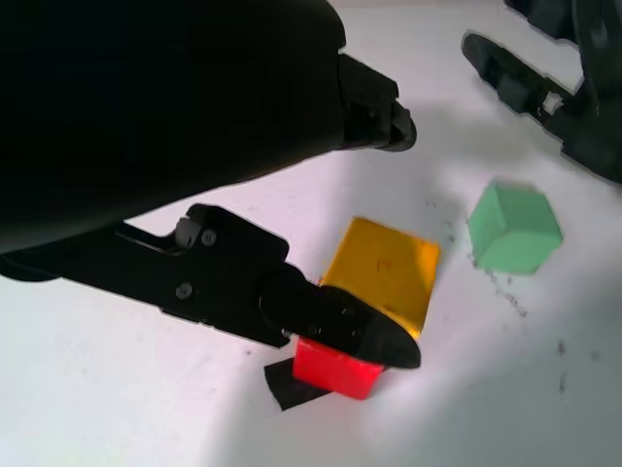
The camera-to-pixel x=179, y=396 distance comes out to 22.1 centimeters.
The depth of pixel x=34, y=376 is 21.8 centimeters.
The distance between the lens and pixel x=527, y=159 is 37.8 centimeters.
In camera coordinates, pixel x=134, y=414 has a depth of 21.4 centimeters.
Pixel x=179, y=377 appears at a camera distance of 22.7 centimeters.
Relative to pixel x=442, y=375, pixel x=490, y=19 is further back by 26.4 centimeters.
